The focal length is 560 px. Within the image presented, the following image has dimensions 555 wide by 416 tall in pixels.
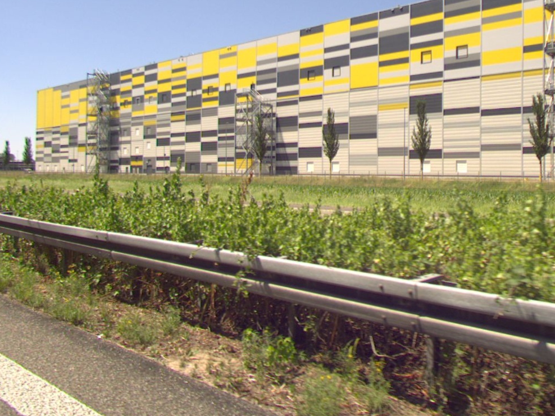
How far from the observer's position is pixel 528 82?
2914 inches

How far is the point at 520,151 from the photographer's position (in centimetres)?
7547

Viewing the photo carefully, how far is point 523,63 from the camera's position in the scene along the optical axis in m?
74.4

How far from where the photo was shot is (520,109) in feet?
246

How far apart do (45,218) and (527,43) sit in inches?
3131

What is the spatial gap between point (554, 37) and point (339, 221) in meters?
78.0

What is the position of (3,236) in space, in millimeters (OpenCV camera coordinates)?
(-5136, 487, 11331)

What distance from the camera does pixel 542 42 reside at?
72.3 metres

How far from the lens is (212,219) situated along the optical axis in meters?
7.70

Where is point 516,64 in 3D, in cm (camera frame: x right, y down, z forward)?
(3398, -1981, 7512)

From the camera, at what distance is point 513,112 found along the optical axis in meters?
75.9

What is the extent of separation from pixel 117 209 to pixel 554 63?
77.6 m

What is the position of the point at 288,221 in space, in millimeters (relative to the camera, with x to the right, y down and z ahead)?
(151, 148, 6797)

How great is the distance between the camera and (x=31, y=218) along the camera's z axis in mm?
7920

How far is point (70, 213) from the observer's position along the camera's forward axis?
7559 mm
